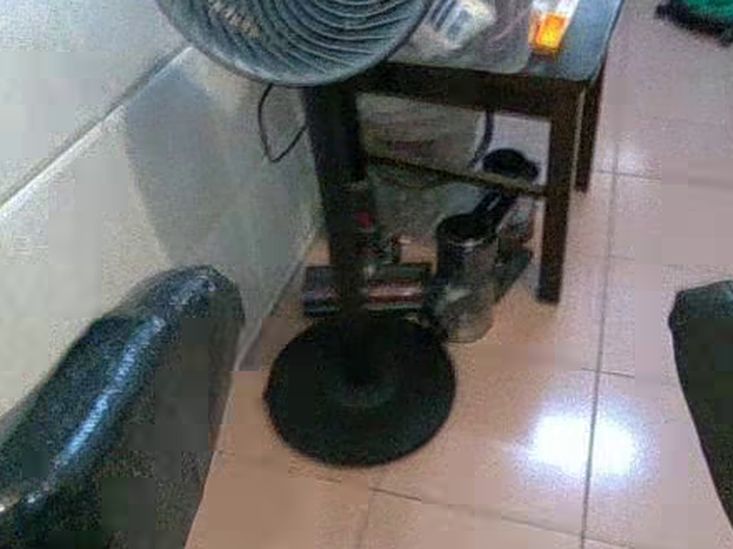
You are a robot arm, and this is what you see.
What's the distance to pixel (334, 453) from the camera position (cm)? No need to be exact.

It's 91 cm away.

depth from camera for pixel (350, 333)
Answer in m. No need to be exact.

Somewhere near 0.93 m.

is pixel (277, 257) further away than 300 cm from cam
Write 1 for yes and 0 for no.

0

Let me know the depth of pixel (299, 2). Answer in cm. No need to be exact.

Estimated at 55 cm.

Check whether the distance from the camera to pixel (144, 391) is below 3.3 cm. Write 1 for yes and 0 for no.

0

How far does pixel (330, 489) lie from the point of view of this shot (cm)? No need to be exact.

90 cm from the camera.

